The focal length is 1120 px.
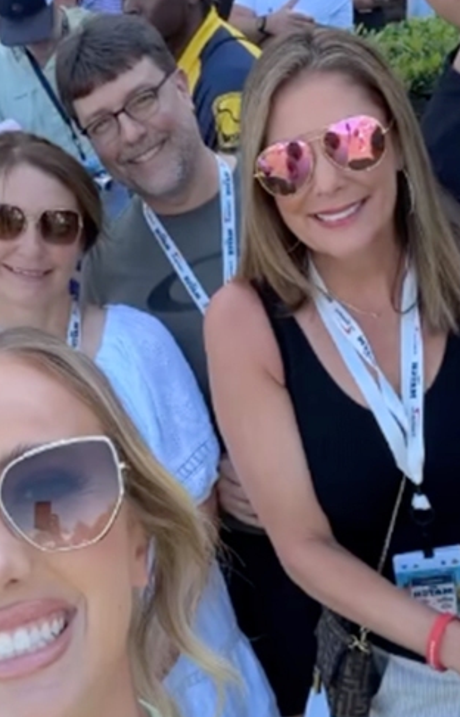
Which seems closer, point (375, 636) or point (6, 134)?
point (375, 636)

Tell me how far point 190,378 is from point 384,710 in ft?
2.60

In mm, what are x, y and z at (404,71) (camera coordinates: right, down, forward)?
(860, -1411, 5460)

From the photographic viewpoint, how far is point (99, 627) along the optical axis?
119 cm

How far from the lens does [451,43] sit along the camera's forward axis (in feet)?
19.7

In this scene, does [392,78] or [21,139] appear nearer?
[392,78]

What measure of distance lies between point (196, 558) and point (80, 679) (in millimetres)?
369

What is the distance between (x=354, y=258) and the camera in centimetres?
199

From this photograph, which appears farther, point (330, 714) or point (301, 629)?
point (301, 629)

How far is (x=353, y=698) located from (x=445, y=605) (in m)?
0.24

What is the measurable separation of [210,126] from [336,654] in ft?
5.72

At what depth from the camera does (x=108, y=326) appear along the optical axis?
2.40 meters

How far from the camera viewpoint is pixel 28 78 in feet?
14.4

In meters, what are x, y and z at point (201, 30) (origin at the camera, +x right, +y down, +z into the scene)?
(-0.10, -1.11, 3.78)

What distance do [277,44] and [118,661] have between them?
3.93 ft

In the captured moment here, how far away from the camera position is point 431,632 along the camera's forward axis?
6.13ft

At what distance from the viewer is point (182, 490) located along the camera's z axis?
145 centimetres

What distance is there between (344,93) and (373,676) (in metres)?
1.05

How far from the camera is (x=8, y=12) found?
4.40m

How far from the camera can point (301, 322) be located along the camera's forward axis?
1.99m

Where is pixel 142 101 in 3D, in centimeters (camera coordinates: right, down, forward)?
(-20, -58, 253)
